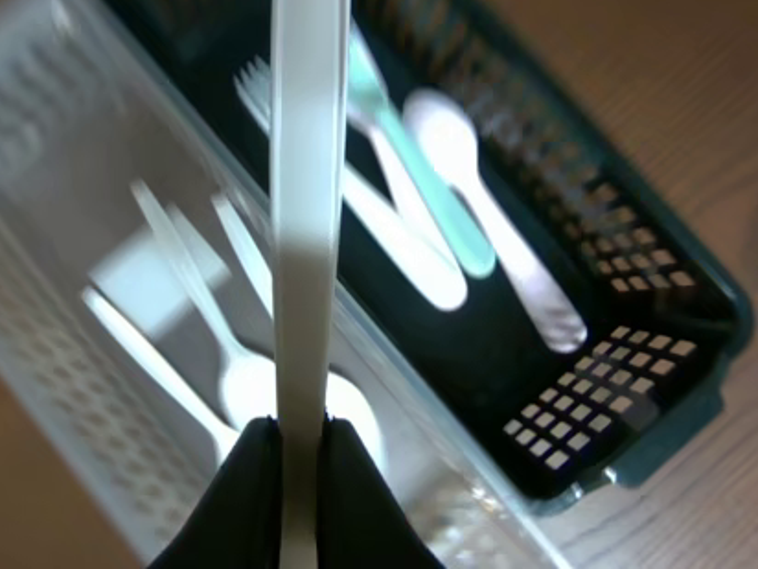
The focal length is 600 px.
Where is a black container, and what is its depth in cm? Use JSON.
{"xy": [578, 418], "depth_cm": 26.4}
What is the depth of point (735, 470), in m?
0.312
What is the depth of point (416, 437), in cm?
31.5
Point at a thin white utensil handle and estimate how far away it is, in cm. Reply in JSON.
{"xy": [170, 243], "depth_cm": 32.7}
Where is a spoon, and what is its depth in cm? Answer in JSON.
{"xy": [440, 126], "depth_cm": 32.1}
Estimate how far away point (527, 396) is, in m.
0.309
